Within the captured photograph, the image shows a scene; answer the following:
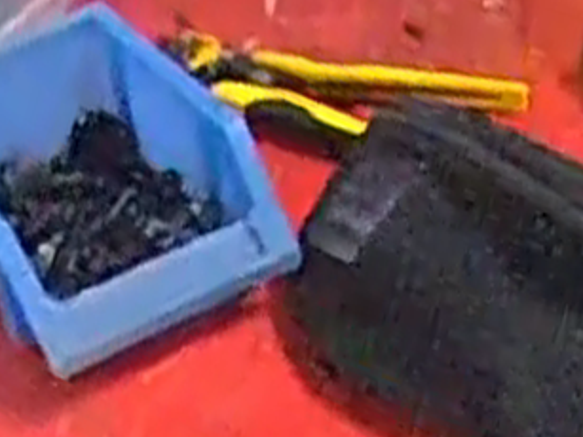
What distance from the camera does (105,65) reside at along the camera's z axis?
75.0cm

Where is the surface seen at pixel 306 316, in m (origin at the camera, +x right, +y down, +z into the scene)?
(0.007, 0.042, 0.631)

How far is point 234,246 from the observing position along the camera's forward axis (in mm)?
638

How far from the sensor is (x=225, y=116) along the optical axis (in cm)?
64.6

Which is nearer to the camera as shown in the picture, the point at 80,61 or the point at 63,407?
the point at 63,407

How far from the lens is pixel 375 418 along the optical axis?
60.0cm

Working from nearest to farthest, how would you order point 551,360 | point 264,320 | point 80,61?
point 551,360, point 264,320, point 80,61

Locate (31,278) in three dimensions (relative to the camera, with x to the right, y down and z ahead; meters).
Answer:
(-0.106, 0.025, 0.605)

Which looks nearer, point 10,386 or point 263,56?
point 10,386

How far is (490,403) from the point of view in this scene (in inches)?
22.96

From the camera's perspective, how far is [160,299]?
617 millimetres

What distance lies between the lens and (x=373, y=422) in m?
0.600

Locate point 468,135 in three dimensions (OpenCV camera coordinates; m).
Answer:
(0.072, -0.033, 0.596)

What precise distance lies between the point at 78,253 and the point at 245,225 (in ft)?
0.261

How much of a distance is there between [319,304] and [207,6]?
12.02 inches

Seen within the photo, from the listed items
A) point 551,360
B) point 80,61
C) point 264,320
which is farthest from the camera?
point 80,61

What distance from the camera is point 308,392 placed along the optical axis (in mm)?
612

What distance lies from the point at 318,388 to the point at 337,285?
44 millimetres

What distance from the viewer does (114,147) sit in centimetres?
74.1

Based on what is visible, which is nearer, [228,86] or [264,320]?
[264,320]

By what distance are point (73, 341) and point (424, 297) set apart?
146 millimetres

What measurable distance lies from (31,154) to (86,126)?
33mm
